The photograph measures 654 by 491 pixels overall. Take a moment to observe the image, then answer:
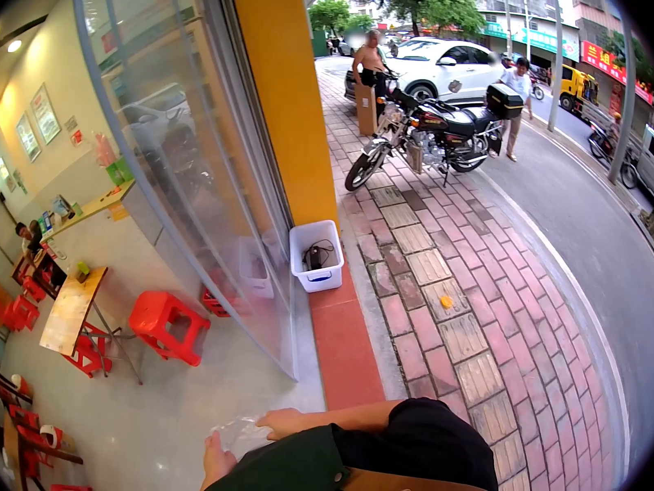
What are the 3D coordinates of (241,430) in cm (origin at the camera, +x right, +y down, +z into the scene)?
(-21.4, 47.7, 49.1)

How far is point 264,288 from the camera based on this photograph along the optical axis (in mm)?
1316

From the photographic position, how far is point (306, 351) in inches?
55.92

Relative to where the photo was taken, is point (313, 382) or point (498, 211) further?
point (498, 211)

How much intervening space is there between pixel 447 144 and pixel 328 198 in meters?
1.389

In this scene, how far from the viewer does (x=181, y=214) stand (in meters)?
1.149

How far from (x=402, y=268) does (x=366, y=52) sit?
9.343ft

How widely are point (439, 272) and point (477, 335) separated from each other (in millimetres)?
557

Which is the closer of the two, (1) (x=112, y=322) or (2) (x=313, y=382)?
(2) (x=313, y=382)

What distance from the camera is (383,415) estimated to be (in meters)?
0.355

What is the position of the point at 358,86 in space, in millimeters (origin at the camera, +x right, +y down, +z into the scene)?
(487, -2297, 3107)

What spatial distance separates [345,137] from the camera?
3.535 metres

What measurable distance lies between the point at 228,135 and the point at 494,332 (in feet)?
6.367

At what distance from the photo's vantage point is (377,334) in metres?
1.471

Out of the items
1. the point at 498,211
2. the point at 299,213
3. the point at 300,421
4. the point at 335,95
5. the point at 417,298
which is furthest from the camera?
the point at 335,95

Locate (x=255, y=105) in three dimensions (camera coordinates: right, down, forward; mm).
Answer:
(-393, -791, 1221)

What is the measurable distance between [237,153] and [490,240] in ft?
6.643

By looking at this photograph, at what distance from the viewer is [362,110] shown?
3.252 metres

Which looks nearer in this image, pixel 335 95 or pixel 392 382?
pixel 392 382

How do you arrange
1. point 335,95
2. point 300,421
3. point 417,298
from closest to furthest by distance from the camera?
point 300,421 → point 417,298 → point 335,95

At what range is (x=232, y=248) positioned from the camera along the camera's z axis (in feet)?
3.772

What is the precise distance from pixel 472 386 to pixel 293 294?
1.314 m

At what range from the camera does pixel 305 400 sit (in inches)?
48.01
